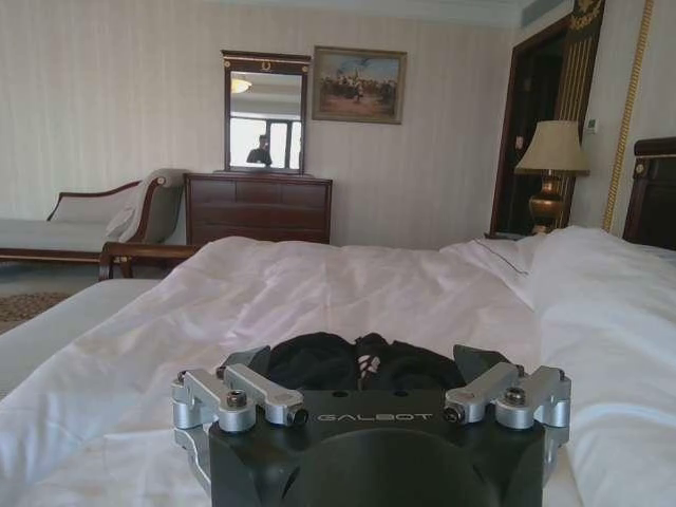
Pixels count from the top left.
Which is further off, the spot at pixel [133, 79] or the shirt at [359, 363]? The more distant is the spot at pixel [133, 79].
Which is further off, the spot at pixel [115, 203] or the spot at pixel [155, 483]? The more distant is the spot at pixel [115, 203].
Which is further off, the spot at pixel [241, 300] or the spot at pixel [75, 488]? The more distant is the spot at pixel [241, 300].
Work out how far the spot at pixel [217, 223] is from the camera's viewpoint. 3.31 metres.
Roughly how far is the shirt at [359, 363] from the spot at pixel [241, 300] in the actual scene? Roughly 0.48 metres.
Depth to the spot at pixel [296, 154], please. Close to 3.69 metres.
